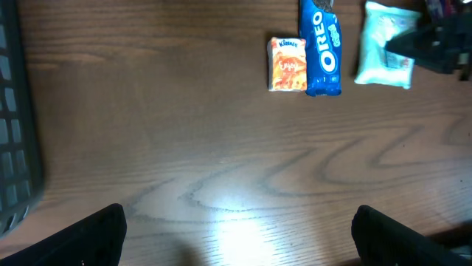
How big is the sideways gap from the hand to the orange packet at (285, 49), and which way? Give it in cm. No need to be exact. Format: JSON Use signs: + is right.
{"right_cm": 7}
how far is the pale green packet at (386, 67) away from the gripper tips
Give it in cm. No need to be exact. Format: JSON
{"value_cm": 38}
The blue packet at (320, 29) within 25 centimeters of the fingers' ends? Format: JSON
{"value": false}
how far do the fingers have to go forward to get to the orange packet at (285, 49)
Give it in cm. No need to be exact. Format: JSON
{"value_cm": 28}
